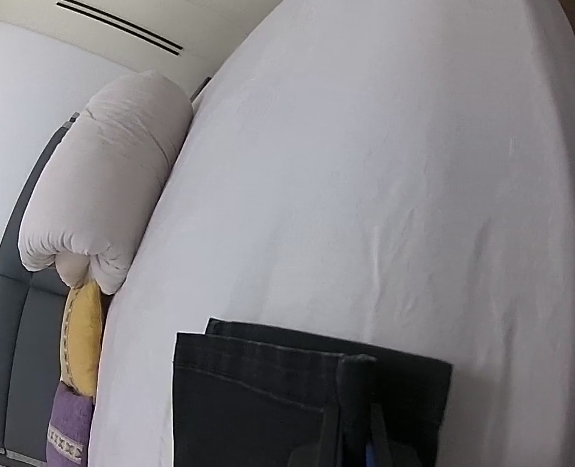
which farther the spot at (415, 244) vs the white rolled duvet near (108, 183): the white rolled duvet near (108, 183)
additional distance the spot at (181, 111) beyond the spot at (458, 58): 925 mm
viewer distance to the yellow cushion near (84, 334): 1164 mm
